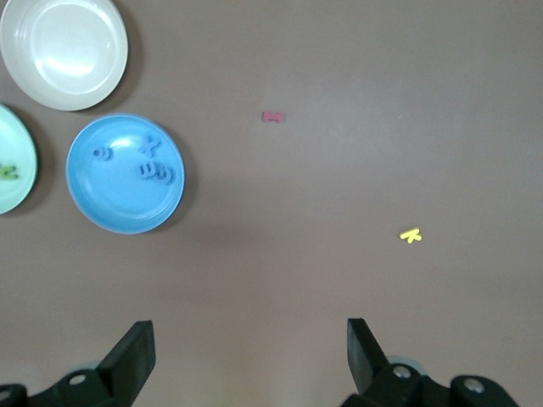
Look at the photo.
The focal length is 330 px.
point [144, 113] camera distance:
55.0 centimetres
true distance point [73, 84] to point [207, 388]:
60.1 centimetres
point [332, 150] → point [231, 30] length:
25.4 centimetres
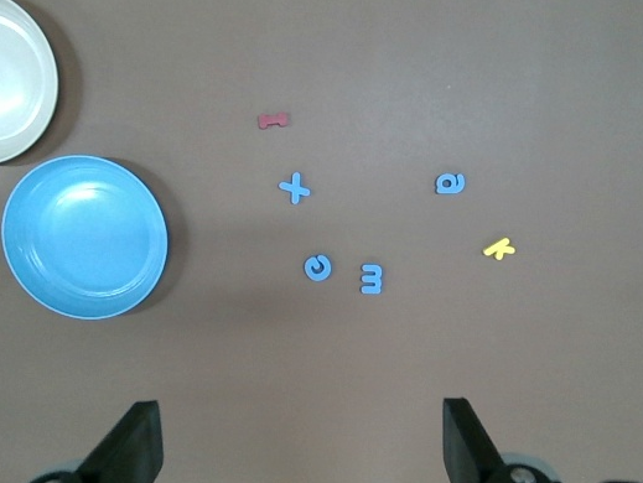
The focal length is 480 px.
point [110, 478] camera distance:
11.8 centimetres
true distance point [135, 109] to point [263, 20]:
18.4 centimetres
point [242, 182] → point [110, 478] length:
48.2 centimetres
